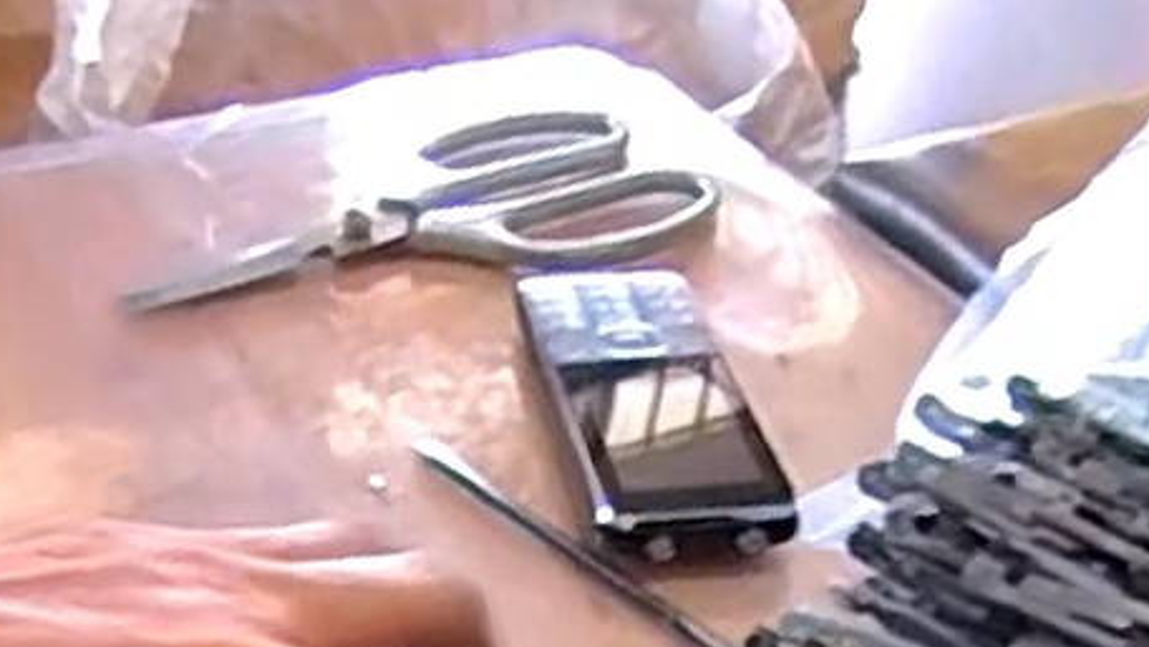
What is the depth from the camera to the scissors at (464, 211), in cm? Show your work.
Opposite edges: (130, 292), (699, 229)
Physical size across the line of sight ≈ 18.7 cm
Size in pixels = √((699 − 130)² + (292 − 229)²) = 572 px
Focal length ≈ 1800 px
Depth = focal length × physical size ÷ size in pixels = 1800 × 18.7 ÷ 572 = 58.8 cm
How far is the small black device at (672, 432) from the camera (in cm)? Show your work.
Opposite edges: (597, 270), (709, 549)
Physical size across the line of sight ≈ 8.2 cm
Size in pixels = √((709 − 597)² + (549 − 270)²) = 301 px
Depth = focal length × physical size ÷ size in pixels = 1800 × 8.2 ÷ 301 = 49.0 cm
